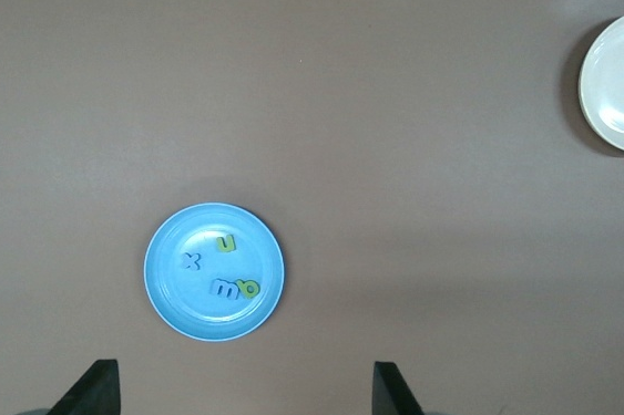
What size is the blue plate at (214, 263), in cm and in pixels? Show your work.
Actual size ≈ 19.8 cm
Opposite edges: (144, 271), (283, 271)
Size in the image = 283 - 144 = 139 px
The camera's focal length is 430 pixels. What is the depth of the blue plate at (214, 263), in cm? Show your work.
Distance from the camera = focal length * actual size / size in the image = 430 * 19.8 / 139 = 61.3 cm
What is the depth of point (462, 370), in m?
0.641
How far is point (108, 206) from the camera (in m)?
0.631
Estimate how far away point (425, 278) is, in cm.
63.3
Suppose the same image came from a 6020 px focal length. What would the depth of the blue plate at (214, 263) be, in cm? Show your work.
Distance from the camera = focal length * actual size / size in the image = 6020 * 19.8 / 139 = 857.5 cm
